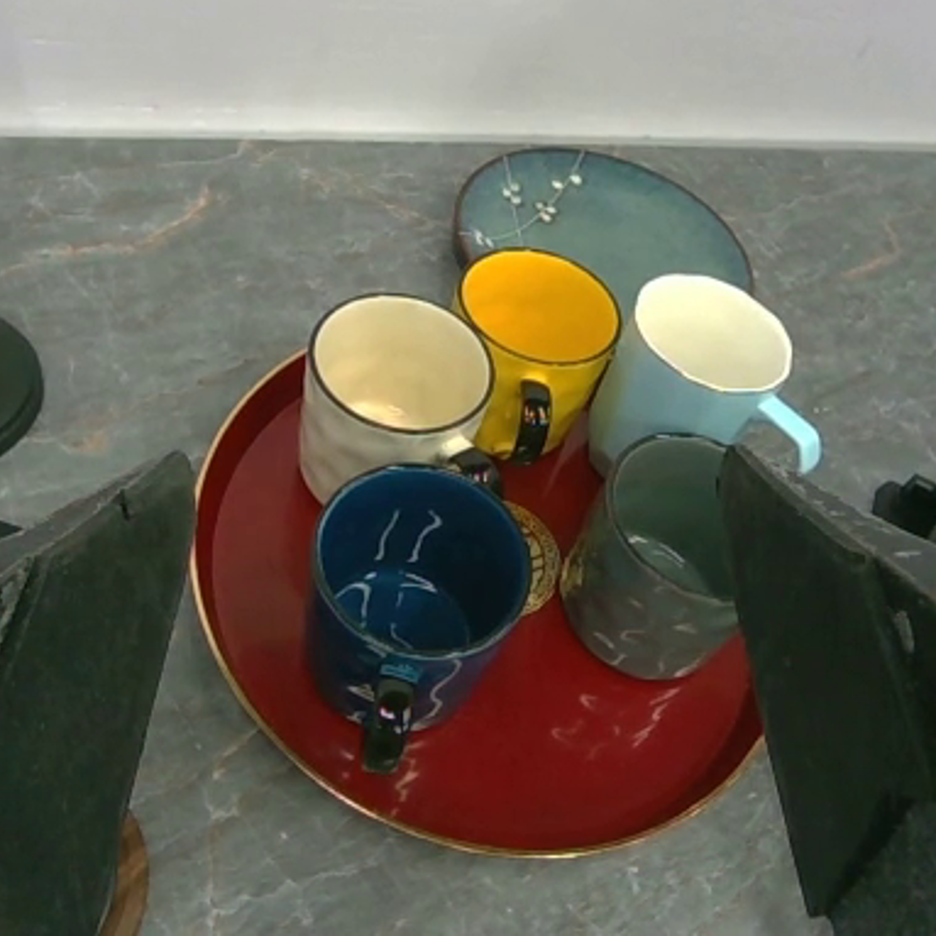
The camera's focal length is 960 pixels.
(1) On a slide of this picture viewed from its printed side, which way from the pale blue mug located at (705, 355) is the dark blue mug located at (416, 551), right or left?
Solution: Left
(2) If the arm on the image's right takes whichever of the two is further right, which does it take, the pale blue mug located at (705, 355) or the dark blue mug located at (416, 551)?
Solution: The pale blue mug
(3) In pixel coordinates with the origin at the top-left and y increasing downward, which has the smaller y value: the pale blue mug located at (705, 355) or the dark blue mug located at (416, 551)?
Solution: The pale blue mug
